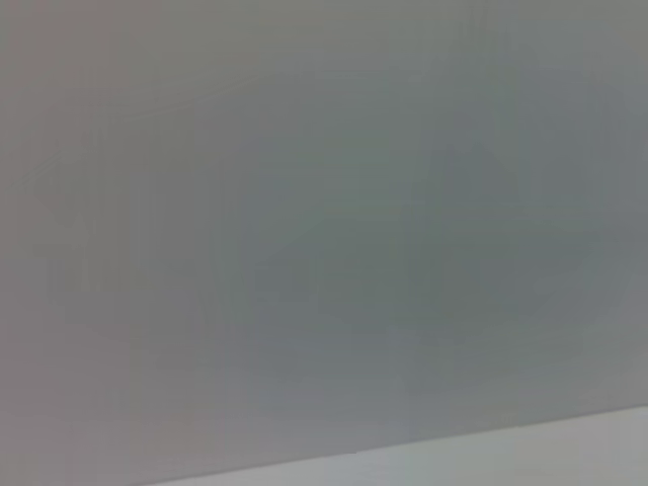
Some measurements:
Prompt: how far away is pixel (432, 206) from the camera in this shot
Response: 39.8 cm

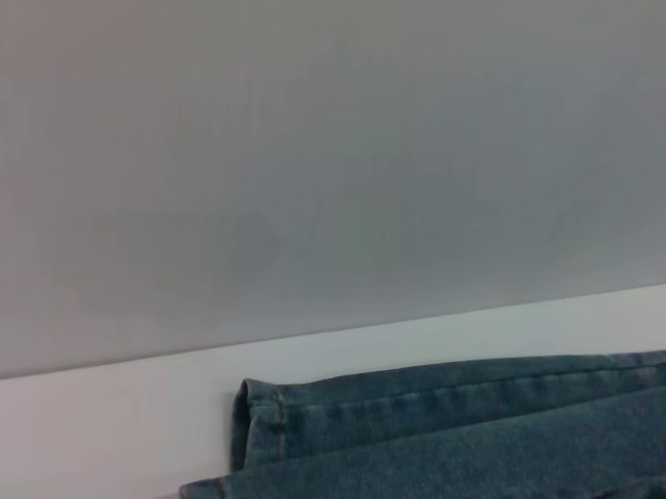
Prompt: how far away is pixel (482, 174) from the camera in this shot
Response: 33.5 cm

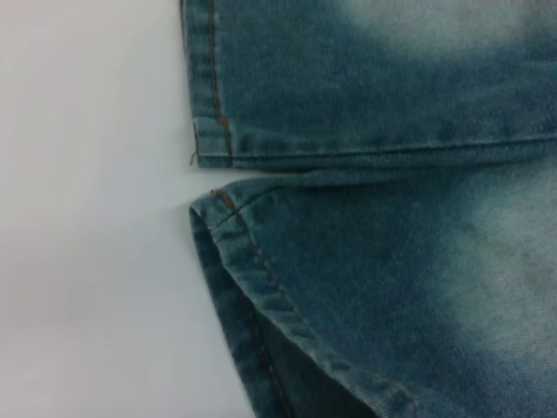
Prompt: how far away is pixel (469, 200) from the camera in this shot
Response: 25.4 cm

